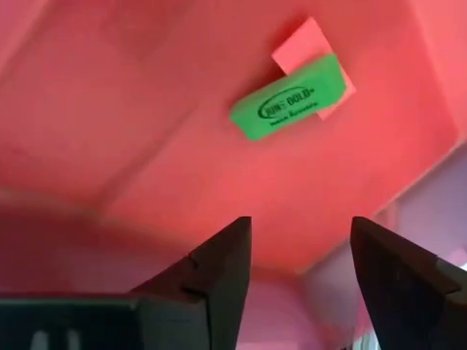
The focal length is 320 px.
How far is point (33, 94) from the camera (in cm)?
10.3
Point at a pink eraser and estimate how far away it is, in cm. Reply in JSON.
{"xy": [305, 47], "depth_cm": 12.4}
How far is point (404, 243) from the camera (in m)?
0.084
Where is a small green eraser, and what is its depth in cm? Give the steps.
Location: (309, 90)
Endpoints: (239, 125), (341, 74)
Size in pixels = √((341 − 239)² + (125 − 74)²) = 114 px
Real size ≈ 4.8 cm
Distance from the camera = focal length × real size ÷ size in pixels = 320 × 4.8 ÷ 114 = 13.5 cm
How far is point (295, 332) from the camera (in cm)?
20.5
